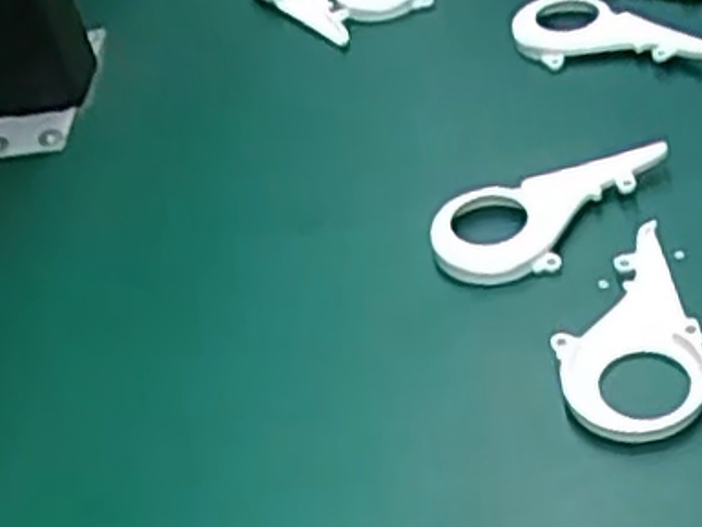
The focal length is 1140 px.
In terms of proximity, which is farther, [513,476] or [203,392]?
[203,392]

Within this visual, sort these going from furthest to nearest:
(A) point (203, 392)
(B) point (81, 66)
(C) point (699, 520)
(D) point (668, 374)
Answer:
(B) point (81, 66) > (A) point (203, 392) > (D) point (668, 374) > (C) point (699, 520)

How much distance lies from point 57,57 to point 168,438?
214 mm

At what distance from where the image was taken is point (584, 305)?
1.259 ft

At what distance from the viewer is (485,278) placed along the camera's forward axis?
15.66 inches

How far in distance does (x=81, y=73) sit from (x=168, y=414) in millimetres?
209

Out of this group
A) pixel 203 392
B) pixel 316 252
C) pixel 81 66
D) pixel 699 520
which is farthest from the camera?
pixel 81 66

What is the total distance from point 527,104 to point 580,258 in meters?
0.118

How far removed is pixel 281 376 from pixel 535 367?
0.285ft

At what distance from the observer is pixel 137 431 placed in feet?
1.299

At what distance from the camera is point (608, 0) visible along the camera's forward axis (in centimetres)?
51.7

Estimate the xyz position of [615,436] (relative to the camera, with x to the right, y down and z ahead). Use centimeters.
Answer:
(7.9, 5.2, 33.7)

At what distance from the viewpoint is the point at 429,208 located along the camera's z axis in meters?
0.429

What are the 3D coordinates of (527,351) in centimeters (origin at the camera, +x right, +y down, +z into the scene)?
(5.8, 2.9, 37.2)

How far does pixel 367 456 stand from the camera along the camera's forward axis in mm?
360

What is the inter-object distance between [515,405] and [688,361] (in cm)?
5.6

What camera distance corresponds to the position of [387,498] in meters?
0.345

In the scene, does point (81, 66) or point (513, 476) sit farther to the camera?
point (81, 66)

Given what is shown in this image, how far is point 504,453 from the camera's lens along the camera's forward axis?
0.344 metres

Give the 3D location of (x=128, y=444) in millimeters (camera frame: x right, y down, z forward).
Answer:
(-76, 62, 393)

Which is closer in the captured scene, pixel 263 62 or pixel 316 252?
pixel 316 252

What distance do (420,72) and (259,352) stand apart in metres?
0.181

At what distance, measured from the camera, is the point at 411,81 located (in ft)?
1.688
